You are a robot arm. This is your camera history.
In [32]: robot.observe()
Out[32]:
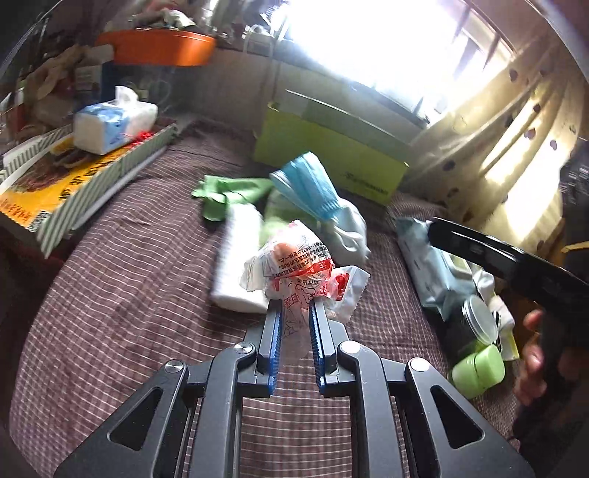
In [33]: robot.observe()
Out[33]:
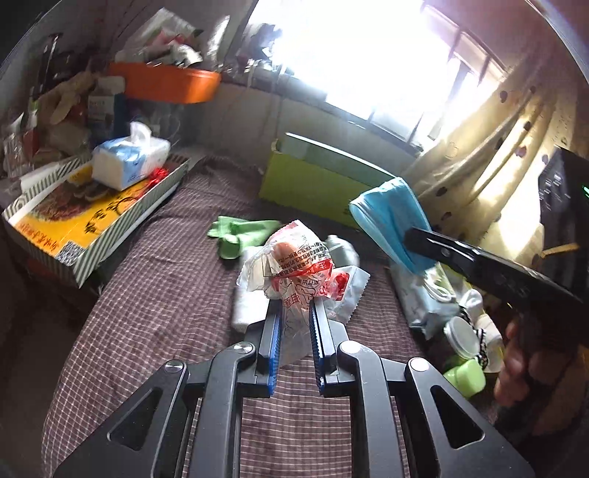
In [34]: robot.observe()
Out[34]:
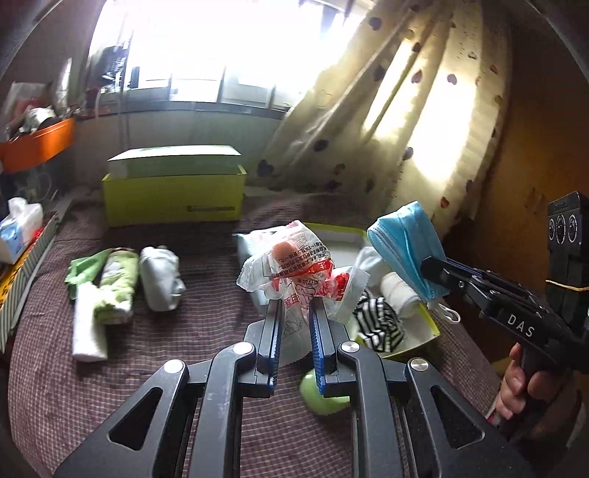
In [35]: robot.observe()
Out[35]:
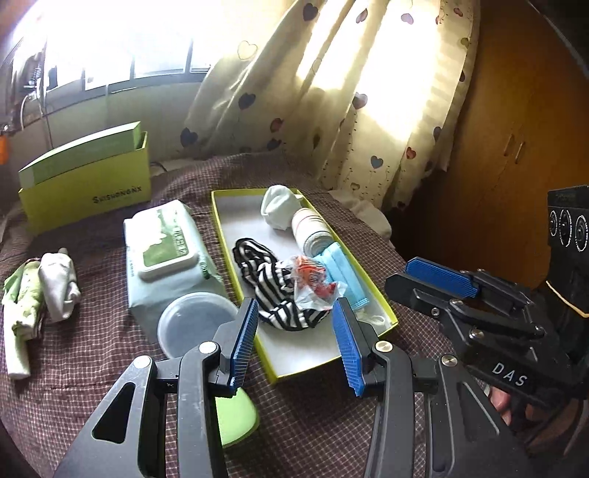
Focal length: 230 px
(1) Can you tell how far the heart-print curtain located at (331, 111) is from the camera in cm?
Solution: 55.2
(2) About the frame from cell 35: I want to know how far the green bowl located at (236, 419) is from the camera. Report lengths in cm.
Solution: 11.3
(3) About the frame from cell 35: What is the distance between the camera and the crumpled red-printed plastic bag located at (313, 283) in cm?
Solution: 22.8
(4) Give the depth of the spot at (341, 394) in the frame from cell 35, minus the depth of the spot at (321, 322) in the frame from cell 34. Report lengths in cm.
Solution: 9.3
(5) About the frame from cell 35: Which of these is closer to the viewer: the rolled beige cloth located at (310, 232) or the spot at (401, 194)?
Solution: rolled beige cloth located at (310, 232)
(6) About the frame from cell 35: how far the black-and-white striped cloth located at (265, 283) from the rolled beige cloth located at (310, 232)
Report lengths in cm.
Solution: 9.3
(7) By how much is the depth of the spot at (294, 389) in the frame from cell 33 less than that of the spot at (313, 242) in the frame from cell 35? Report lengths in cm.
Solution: 10.1
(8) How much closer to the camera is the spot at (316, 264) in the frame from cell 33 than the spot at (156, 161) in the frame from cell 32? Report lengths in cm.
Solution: 14.5
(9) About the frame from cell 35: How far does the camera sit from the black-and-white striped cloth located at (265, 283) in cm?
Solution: 23.1
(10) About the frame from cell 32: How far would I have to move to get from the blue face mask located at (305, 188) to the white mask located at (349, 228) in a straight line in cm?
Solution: 6.2
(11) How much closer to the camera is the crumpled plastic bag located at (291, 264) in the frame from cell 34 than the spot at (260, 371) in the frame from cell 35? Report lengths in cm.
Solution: 7.7
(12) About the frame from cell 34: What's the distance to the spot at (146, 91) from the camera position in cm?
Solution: 39.0
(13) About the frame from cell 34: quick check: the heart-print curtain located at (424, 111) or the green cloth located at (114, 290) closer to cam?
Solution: green cloth
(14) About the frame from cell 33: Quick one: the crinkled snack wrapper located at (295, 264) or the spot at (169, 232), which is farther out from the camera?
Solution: spot at (169, 232)
